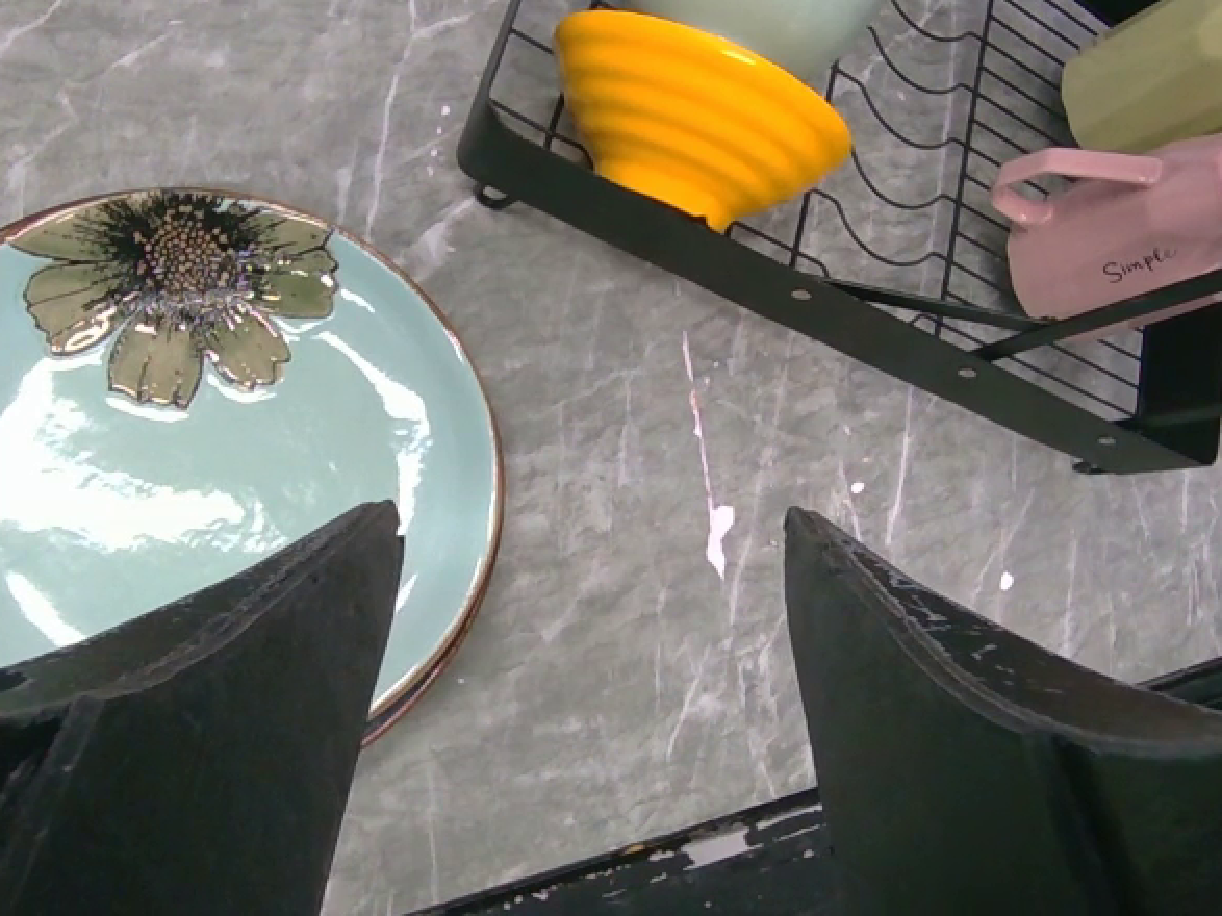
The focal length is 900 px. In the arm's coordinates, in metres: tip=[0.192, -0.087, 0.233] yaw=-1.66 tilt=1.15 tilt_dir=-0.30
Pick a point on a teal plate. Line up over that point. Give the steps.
Teal plate: pixel (115, 417)
Where the gripper would land: (370, 576)
Offset right in the image ≈ -0.093 m
Offset up in the image ≈ 0.050 m
Image right, in the arm's axes = (cos(yaw), sin(yaw)) = (cos(-1.66), sin(-1.66)) = (-0.089, -0.996)
Image up, in the arm's axes = (-sin(yaw), cos(yaw)) = (0.996, -0.089)
Move = offset right × image right + offset up × image up = -0.093 × (-0.089, -0.996) + 0.050 × (0.996, -0.089) = (0.058, 0.088) m
Target = tip + move = (0.192, -0.087) + (0.058, 0.088) = (0.250, 0.001) m
Distance to move = √(0.058² + 0.088²) = 0.105 m
Lined up to begin with (within 0.02 m)? 0.105 ≥ 0.02, so no
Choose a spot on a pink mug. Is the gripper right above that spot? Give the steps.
Pink mug: pixel (1162, 217)
Where the gripper would land: (370, 576)
Offset right in the image ≈ 0.322 m
Offset up in the image ≈ 0.165 m
Image right, in the arm's axes = (cos(yaw), sin(yaw)) = (cos(-1.66), sin(-1.66)) = (-0.089, -0.996)
Image up, in the arm's axes = (-sin(yaw), cos(yaw)) = (0.996, -0.089)
Move = offset right × image right + offset up × image up = 0.322 × (-0.089, -0.996) + 0.165 × (0.996, -0.089) = (0.136, -0.335) m
Target = tip + move = (0.192, -0.087) + (0.136, -0.335) = (0.328, -0.422) m
Distance to move = √(0.136² + (-0.335)²) = 0.362 m
Lined up (within 0.02 m)? 0.362 ≥ 0.02, so no
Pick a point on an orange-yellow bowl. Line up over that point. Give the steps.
Orange-yellow bowl: pixel (708, 130)
Where the gripper would land: (370, 576)
Offset right in the image ≈ 0.089 m
Offset up in the image ≈ 0.156 m
Image right, in the arm's axes = (cos(yaw), sin(yaw)) = (cos(-1.66), sin(-1.66)) = (-0.089, -0.996)
Image up, in the arm's axes = (-sin(yaw), cos(yaw)) = (0.996, -0.089)
Move = offset right × image right + offset up × image up = 0.089 × (-0.089, -0.996) + 0.156 × (0.996, -0.089) = (0.147, -0.103) m
Target = tip + move = (0.192, -0.087) + (0.147, -0.103) = (0.339, -0.190) m
Distance to move = √(0.147² + (-0.103)²) = 0.179 m
Lined up to begin with (within 0.02 m)? 0.179 ≥ 0.02, so no
